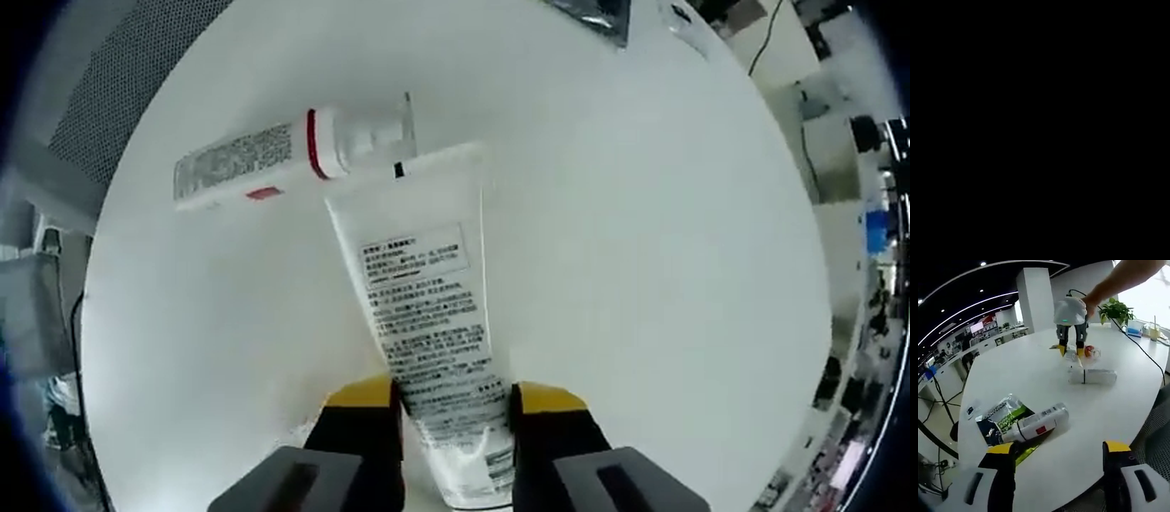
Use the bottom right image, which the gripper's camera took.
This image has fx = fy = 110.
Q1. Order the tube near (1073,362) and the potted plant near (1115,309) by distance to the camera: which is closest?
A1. the tube

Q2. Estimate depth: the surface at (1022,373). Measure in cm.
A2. approx. 36.5cm

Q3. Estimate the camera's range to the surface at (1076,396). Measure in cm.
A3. approx. 22.9cm

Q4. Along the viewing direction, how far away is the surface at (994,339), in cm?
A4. approx. 201.2cm

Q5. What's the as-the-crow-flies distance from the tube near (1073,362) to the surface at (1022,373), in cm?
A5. approx. 17.0cm

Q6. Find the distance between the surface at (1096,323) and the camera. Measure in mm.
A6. approx. 1313mm

